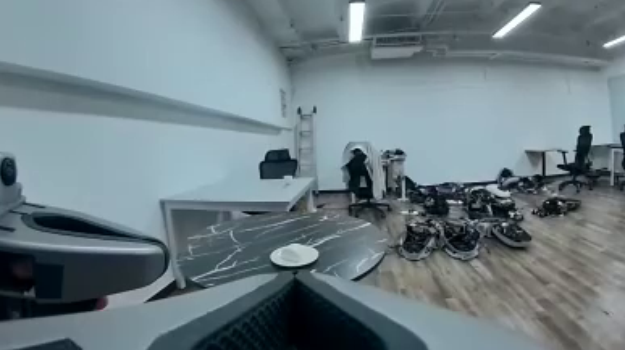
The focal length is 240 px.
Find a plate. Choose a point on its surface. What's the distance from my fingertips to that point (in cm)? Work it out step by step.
Where the fingertips would meet: pixel (283, 261), depth ≈ 10.7 cm
Plate: pixel (296, 257), depth ≈ 72.7 cm
Forward = object depth − fingertip depth = 72.7 − 10.7 = 62.0 cm
Right of the fingertips ≈ -0.1 cm
Down from the fingertips ≈ 29.3 cm
Distance = √(forward² + right² + down²) = √(62.0² + (-0.1)² + 29.3²) = 68.6 cm
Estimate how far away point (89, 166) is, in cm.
109.9
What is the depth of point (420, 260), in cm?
190.8
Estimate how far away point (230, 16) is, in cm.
256.4
